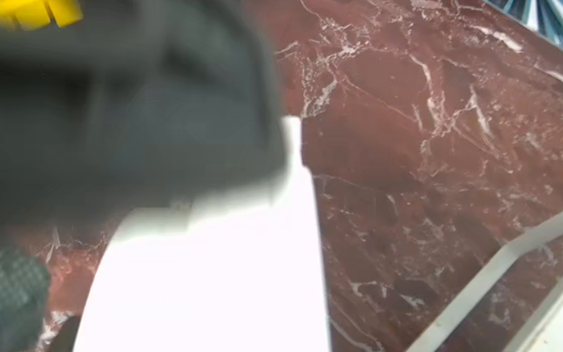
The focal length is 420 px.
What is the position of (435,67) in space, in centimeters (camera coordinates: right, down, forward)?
(16.6, -11.8, 52.2)

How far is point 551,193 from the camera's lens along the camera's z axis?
1.554 ft

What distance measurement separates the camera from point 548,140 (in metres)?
0.501

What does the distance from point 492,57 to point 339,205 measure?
0.266 m

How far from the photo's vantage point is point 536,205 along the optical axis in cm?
46.4

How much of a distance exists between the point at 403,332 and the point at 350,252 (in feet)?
0.209

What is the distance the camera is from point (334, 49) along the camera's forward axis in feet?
1.674

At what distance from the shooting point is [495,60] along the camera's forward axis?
0.542m

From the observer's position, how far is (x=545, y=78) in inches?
21.22

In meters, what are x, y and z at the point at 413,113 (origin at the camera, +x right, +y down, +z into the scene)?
(0.131, -0.065, 0.487)

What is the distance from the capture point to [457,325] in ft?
1.315

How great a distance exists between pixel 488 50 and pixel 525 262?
233 millimetres

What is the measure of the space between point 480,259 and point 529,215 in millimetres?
69

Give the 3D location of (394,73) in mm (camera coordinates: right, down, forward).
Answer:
(121, -109, 509)

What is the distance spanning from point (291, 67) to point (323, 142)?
0.309 ft

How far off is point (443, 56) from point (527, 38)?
0.354ft

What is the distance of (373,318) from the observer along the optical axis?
1.276 ft

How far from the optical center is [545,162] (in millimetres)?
488
